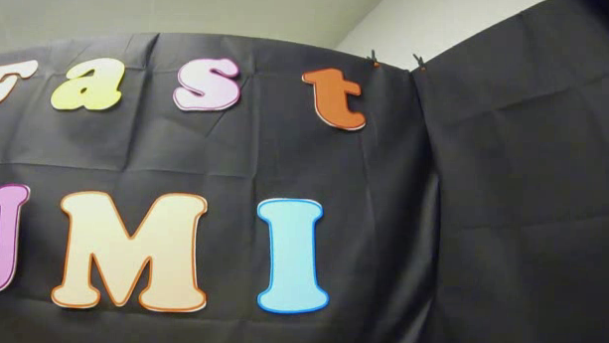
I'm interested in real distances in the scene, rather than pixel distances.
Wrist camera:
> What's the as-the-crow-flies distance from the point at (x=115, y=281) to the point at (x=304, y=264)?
43.4 cm
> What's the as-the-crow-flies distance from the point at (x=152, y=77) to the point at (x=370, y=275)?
86.0 cm
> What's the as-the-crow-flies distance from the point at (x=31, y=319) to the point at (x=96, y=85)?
73.4 cm
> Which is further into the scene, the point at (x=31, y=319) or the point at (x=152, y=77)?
The point at (x=152, y=77)
